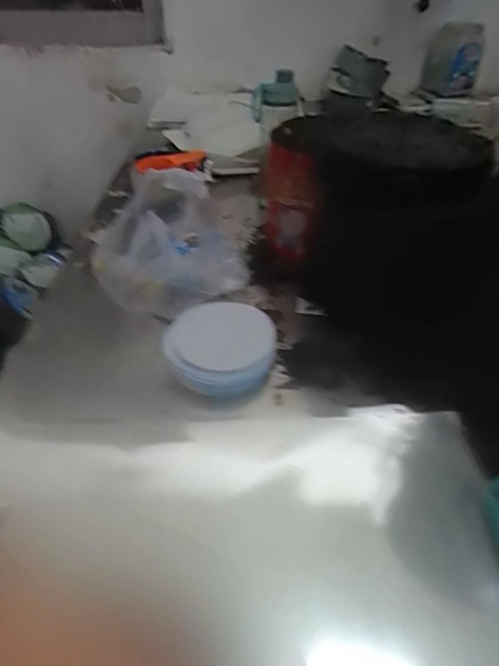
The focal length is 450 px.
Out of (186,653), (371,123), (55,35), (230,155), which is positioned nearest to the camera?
(186,653)

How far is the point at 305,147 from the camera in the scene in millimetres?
599

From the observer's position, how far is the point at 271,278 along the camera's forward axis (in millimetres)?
703

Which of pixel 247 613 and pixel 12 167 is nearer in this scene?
pixel 247 613

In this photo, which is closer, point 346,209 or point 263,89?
point 346,209

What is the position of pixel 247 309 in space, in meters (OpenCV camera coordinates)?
(-0.003, -0.031, 0.611)

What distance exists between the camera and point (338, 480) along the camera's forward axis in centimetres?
46.5

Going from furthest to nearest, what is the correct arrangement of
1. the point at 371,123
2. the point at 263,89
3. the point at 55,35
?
the point at 55,35 > the point at 263,89 > the point at 371,123

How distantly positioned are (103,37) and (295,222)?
115.5 centimetres

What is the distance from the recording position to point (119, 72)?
143.9cm

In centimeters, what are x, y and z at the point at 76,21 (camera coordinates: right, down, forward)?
(-52.8, -95.2, 138.6)

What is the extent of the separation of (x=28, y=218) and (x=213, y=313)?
3.718 feet

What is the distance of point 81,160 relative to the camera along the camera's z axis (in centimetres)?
152.9

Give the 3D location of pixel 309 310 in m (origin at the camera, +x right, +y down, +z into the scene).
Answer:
(0.085, -0.032, 0.646)

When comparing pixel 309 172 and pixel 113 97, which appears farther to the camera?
pixel 113 97

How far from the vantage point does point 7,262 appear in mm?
1253

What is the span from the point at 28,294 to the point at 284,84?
2.559 ft

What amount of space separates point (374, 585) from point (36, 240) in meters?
1.444

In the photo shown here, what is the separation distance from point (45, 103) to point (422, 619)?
168.4 cm

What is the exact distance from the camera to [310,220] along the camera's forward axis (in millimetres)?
658

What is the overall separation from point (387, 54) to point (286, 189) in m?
0.928

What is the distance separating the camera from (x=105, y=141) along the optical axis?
4.953 feet

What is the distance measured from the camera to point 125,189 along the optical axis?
0.934 m
